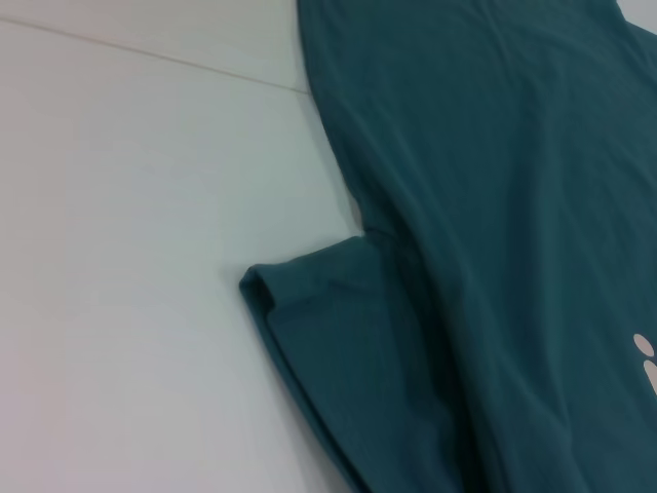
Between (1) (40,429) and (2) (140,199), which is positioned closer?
(1) (40,429)

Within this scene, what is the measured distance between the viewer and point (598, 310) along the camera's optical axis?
0.32 metres

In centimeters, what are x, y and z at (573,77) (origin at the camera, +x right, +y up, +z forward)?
(20.6, 14.2, 51.8)

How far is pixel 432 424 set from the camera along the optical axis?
24.0 centimetres

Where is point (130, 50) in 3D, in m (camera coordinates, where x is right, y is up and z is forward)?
(-0.094, 0.098, 0.310)

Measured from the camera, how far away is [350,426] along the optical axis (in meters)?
0.23

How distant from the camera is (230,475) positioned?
19.8cm

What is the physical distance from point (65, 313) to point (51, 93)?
0.11 meters

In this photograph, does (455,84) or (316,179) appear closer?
(316,179)

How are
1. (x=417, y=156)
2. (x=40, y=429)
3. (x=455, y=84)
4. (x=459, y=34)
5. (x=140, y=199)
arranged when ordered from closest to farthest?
(x=40, y=429) → (x=140, y=199) → (x=417, y=156) → (x=455, y=84) → (x=459, y=34)

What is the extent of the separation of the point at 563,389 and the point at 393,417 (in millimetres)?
86

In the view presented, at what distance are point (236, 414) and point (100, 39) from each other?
7.87 inches

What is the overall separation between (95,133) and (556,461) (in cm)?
22.8

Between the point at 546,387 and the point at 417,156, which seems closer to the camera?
the point at 546,387

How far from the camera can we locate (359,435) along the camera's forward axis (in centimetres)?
22.4

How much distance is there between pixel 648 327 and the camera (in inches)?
13.03

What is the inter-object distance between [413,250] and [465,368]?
0.07 metres

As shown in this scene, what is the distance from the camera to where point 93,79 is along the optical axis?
287mm

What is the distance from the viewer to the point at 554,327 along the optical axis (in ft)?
0.98

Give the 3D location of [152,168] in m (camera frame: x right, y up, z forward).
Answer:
(-0.072, 0.035, 0.266)

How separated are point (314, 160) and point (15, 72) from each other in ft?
0.45

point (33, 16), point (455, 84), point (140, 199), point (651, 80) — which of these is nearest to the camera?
point (140, 199)

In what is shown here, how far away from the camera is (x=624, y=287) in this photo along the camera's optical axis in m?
0.35
